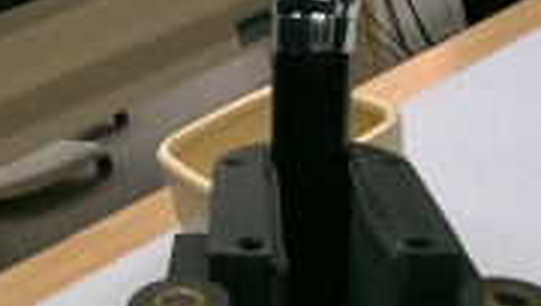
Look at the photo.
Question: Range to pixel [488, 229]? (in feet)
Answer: 1.1 feet

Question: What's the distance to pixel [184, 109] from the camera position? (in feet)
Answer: 7.6 feet

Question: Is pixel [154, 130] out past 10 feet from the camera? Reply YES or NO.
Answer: NO

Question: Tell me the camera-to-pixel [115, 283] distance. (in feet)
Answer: 1.3 feet

